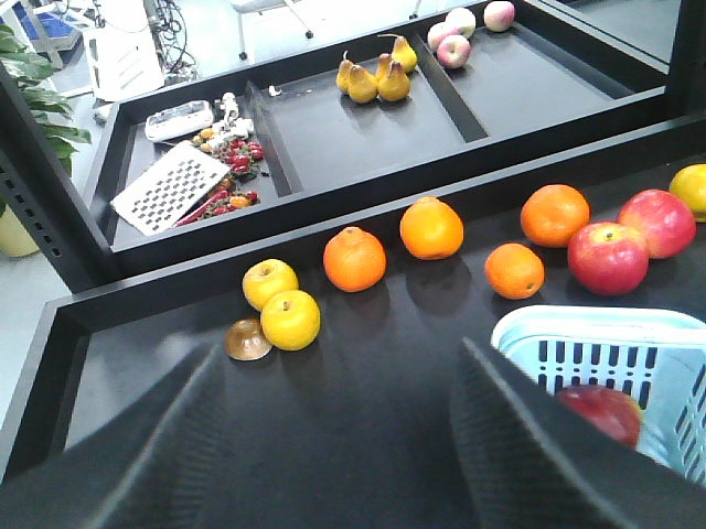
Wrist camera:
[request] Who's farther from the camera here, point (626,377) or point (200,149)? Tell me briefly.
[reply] point (200,149)
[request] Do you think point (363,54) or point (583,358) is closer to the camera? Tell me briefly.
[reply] point (583,358)
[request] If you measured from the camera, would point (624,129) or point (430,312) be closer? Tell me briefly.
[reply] Looks like point (430,312).
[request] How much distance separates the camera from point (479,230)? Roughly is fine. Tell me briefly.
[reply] Maybe 88 cm.
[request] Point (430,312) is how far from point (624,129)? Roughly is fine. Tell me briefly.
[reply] Roughly 53 cm in a straight line.
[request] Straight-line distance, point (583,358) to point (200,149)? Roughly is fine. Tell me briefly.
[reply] Roughly 96 cm.
